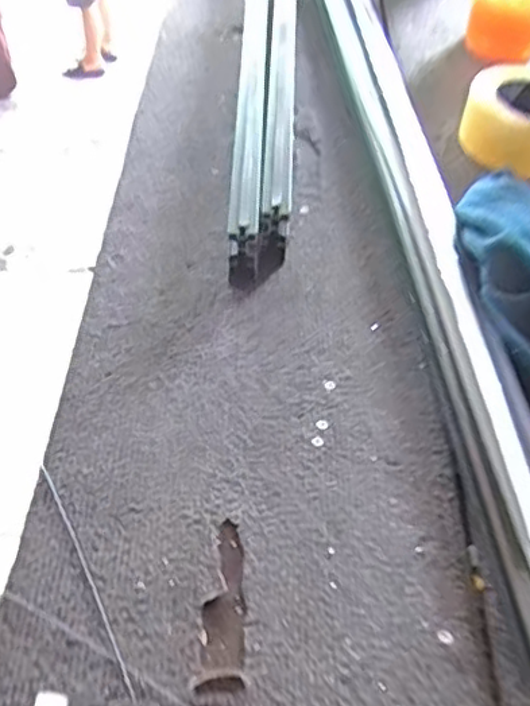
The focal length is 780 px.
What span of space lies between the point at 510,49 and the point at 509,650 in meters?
0.676

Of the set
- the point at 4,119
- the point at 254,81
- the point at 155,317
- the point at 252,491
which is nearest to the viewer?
the point at 252,491

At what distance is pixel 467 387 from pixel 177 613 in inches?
8.86

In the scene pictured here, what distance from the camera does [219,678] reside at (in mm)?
389

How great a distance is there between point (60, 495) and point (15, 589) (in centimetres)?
6.3

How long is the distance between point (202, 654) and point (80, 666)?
2.47 inches

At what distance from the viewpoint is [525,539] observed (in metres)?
0.418

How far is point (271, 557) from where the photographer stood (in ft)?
1.446

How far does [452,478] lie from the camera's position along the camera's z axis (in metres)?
0.479

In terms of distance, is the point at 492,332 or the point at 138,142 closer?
the point at 492,332

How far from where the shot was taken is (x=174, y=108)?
757 mm

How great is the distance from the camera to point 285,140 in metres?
0.652

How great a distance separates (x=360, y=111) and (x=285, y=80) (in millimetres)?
77

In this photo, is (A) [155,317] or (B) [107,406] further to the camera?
(A) [155,317]

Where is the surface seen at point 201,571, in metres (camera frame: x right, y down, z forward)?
(-0.035, 0.122, 0.432)

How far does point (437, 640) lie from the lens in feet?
1.346

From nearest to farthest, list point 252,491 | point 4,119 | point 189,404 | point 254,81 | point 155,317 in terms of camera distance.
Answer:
point 252,491, point 189,404, point 155,317, point 254,81, point 4,119

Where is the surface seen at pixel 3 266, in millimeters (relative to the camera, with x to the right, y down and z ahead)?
(-723, -240, 2154)

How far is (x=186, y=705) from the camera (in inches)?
15.07

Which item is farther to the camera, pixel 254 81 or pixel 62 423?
pixel 254 81

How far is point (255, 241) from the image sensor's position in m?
0.578

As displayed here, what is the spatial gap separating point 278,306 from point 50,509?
227 millimetres

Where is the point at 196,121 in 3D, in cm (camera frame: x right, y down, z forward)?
(-6.5, -21.9, 74.1)
